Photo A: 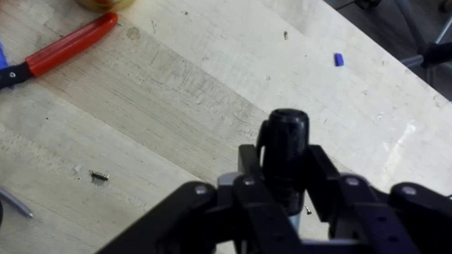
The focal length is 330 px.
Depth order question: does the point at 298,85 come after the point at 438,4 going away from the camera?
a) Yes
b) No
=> b) No
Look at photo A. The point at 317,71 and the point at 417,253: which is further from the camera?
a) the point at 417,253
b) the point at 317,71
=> b) the point at 317,71
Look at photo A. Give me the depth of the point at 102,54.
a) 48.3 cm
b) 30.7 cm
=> b) 30.7 cm
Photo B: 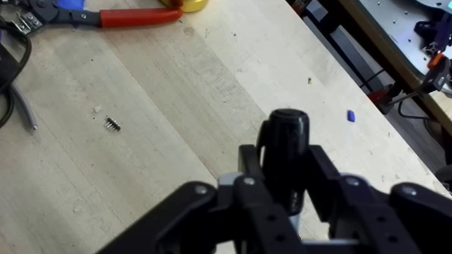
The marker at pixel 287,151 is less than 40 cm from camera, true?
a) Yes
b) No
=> a) Yes
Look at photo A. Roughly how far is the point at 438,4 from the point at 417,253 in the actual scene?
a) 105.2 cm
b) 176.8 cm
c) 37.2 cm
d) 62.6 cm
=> b) 176.8 cm
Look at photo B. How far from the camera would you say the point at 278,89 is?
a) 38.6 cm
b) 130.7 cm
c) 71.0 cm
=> a) 38.6 cm
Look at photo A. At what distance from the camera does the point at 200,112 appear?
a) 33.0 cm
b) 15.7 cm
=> a) 33.0 cm
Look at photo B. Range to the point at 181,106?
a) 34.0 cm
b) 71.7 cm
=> a) 34.0 cm
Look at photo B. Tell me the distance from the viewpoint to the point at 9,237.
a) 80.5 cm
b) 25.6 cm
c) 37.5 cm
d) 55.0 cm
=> b) 25.6 cm
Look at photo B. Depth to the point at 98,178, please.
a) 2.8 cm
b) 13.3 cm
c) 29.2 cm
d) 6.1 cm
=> c) 29.2 cm
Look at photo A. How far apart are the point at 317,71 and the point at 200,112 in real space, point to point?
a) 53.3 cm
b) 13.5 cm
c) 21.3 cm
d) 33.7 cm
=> b) 13.5 cm
